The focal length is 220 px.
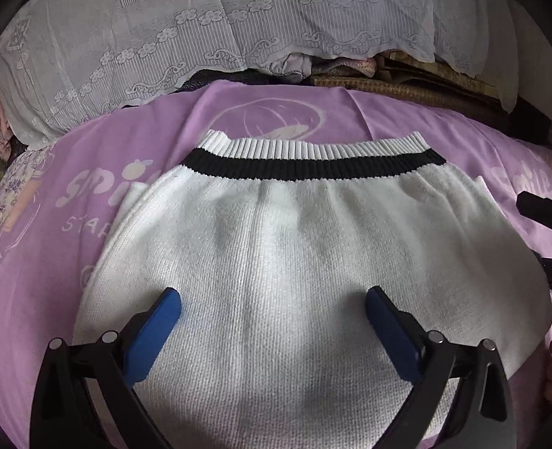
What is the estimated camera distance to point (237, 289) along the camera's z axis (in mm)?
114

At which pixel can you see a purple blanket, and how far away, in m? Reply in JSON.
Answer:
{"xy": [93, 193], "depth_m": 0.191}

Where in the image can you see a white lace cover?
(202,41)

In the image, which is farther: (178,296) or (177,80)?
(177,80)

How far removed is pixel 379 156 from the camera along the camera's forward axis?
0.19 metres

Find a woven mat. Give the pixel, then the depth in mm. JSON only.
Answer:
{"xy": [402, 88], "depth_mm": 403}

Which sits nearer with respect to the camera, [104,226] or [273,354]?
[273,354]

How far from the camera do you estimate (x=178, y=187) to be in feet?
0.59

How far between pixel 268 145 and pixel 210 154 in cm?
5.7

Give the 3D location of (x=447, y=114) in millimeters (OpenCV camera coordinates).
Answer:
(291, -188, 262)

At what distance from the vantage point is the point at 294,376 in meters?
0.09

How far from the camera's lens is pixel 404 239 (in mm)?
128

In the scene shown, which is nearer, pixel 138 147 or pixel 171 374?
pixel 171 374

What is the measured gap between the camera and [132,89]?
411mm

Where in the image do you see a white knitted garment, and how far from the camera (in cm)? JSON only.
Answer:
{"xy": [304, 265], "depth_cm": 12.3}

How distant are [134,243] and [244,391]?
0.12m

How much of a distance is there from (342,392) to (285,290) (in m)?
0.06

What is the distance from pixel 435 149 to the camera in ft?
0.71

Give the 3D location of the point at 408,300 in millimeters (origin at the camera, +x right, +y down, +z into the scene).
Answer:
(70, 39, 98)

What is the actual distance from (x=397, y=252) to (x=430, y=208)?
0.227 feet

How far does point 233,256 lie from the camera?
127mm
